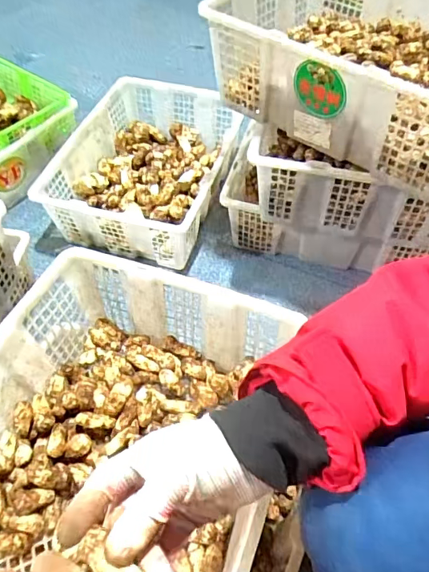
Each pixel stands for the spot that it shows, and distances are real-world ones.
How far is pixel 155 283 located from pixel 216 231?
1.576ft

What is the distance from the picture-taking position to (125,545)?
0.917 feet

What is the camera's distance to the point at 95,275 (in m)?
0.661

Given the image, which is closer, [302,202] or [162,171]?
[302,202]

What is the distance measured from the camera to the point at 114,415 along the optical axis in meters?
0.595

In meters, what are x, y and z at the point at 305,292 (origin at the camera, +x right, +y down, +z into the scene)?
(0.190, 0.014, 0.953)

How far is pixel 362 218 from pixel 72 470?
23.42 inches

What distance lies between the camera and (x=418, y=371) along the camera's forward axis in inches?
12.39

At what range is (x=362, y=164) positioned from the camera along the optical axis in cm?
70.1

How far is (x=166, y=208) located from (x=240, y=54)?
399 millimetres

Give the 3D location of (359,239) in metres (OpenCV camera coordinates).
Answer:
(0.272, -0.088, 0.853)

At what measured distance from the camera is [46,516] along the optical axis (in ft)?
1.781

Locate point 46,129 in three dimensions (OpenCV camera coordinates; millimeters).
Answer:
(-391, -365, 1063)

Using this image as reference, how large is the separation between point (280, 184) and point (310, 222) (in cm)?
10.5

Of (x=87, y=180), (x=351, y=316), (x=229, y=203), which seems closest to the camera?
(x=351, y=316)

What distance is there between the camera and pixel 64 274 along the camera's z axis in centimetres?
62.0

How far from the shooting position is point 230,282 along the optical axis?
974 millimetres

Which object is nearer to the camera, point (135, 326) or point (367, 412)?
point (367, 412)

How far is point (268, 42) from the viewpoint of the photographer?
626 millimetres

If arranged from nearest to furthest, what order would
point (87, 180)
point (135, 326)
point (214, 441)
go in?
point (214, 441)
point (135, 326)
point (87, 180)

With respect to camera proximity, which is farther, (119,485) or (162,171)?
(162,171)

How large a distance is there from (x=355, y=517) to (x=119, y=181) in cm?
94.3

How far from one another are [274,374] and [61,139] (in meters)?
0.979
